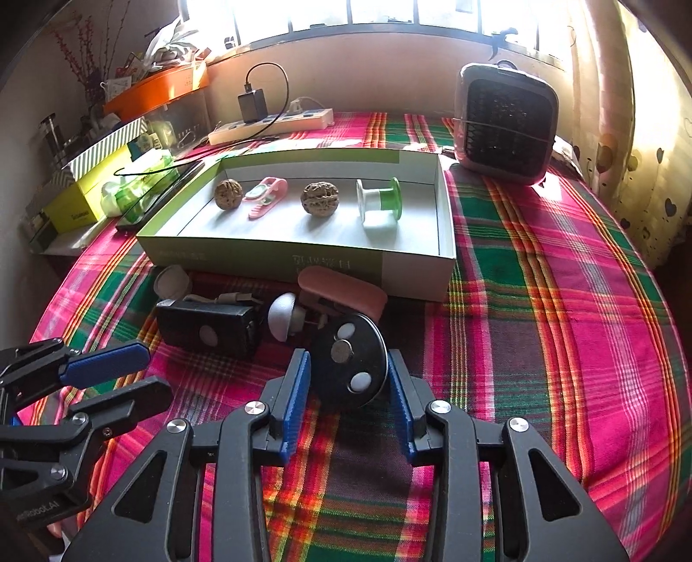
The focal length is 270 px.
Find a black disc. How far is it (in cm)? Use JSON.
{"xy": [346, 376], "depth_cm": 10.8}
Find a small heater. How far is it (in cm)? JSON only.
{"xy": [504, 123], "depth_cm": 19.5}
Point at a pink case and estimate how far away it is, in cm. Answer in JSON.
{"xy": [341, 287], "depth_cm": 13.7}
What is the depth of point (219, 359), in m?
0.139
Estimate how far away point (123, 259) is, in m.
0.221
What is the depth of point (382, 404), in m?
0.117
